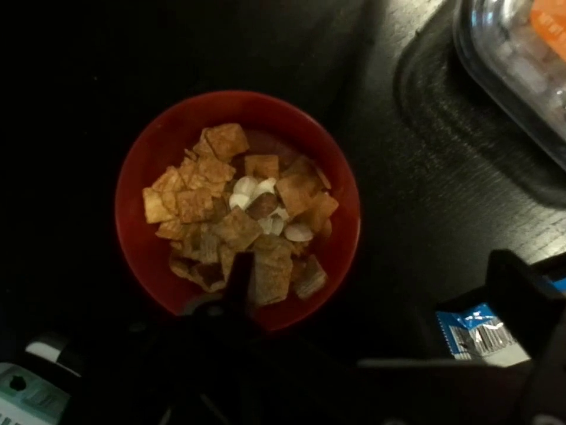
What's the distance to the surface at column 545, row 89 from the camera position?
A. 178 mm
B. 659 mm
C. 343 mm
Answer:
A
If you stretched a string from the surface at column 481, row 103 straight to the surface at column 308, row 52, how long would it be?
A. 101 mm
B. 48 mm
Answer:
A
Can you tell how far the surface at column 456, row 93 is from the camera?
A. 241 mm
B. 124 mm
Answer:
A
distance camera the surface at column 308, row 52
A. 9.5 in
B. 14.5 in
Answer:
A
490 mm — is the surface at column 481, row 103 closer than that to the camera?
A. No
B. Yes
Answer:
B
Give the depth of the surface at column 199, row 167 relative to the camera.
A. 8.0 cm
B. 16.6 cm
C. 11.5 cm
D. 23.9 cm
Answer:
D
